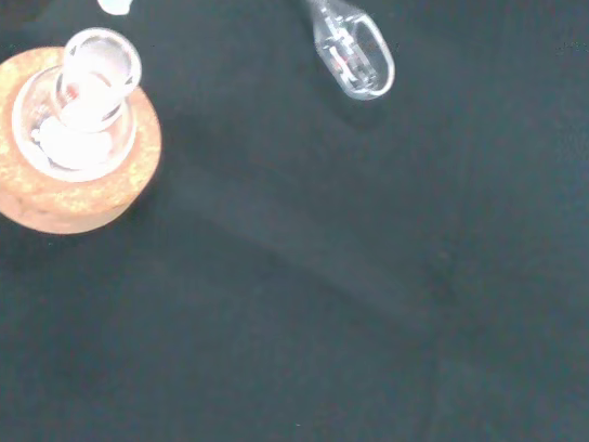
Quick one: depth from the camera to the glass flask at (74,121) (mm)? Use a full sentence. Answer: The glass flask at (74,121) appears at a camera distance of 270 mm.
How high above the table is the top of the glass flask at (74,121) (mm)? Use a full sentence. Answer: The top of the glass flask at (74,121) is 83 mm above the table.
